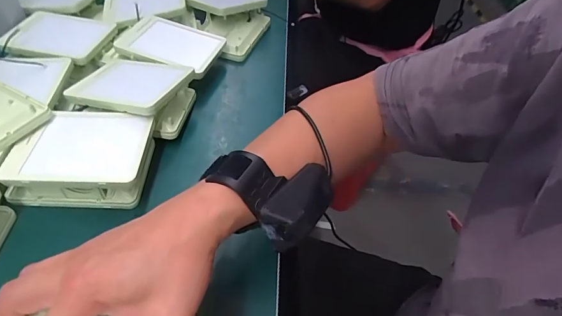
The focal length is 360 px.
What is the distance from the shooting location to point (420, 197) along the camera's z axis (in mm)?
1211

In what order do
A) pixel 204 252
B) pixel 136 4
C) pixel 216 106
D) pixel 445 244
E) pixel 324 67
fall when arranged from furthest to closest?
pixel 445 244 > pixel 324 67 > pixel 136 4 > pixel 216 106 > pixel 204 252

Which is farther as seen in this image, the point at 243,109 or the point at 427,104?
the point at 243,109

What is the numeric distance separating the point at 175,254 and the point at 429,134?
0.220 meters

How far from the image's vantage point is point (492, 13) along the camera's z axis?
7.329 ft

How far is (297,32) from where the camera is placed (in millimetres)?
770

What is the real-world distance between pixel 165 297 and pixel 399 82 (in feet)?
0.823

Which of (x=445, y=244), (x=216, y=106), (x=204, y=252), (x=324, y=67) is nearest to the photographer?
(x=204, y=252)

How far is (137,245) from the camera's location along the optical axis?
0.692 ft

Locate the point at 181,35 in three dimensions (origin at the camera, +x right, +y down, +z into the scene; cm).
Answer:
(-15.6, -19.0, 54.2)

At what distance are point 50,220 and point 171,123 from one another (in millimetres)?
166

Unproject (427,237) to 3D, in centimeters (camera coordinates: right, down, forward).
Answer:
(48.1, 26.5, 123.6)

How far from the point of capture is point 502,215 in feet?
0.917

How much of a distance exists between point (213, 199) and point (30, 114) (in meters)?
0.264

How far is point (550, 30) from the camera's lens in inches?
9.31

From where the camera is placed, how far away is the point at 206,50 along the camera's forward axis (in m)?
0.551

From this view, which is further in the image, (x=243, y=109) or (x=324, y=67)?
(x=324, y=67)

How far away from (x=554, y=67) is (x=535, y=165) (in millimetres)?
69

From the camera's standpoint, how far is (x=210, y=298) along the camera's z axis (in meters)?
0.350

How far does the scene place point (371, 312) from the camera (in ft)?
1.471

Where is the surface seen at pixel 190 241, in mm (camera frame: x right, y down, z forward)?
(-57, 52, 219)

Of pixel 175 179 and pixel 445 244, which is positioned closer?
pixel 175 179

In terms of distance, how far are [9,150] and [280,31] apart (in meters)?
0.456
